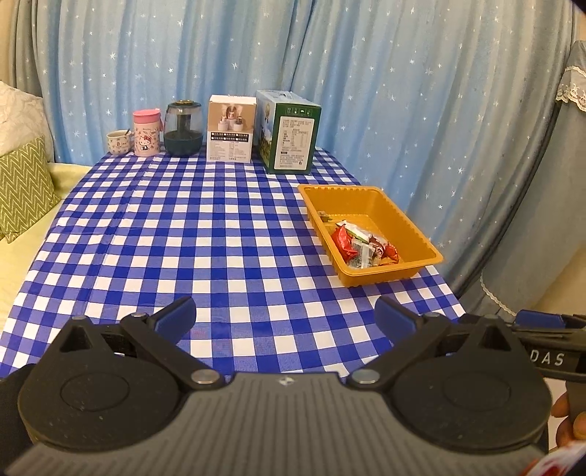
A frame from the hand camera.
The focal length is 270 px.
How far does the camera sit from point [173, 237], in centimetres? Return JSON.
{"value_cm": 48.8}
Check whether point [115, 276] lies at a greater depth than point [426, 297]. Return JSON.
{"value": false}
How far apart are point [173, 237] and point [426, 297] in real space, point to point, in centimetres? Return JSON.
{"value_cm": 48.8}
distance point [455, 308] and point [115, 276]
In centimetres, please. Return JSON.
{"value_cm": 60.9}
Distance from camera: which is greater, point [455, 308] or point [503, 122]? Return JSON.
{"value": "point [503, 122]"}
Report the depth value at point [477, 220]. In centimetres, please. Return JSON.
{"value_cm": 111.6}
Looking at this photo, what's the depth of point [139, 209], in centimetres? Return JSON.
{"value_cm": 53.8}
